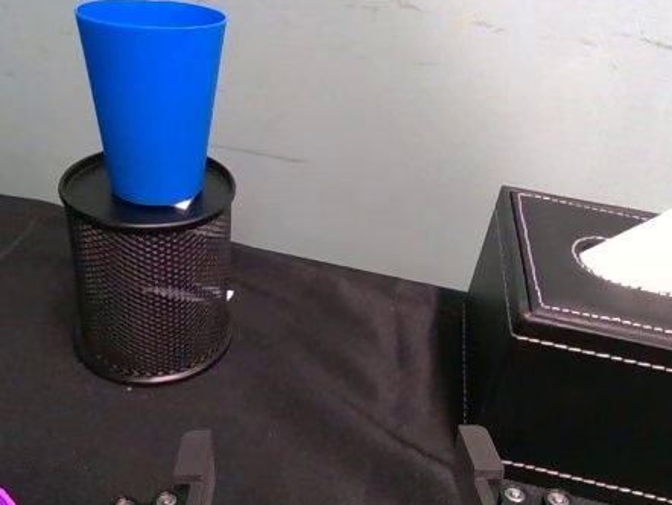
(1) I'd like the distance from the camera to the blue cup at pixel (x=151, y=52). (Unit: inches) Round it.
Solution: ~9 in
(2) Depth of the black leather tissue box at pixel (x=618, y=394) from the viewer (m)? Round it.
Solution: ~0.24 m
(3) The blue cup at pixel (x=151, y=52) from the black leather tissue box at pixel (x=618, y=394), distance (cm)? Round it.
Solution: ~23 cm
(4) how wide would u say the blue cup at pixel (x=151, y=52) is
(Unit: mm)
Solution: ~49 mm
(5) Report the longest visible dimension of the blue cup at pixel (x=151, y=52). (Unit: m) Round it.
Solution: ~0.09 m
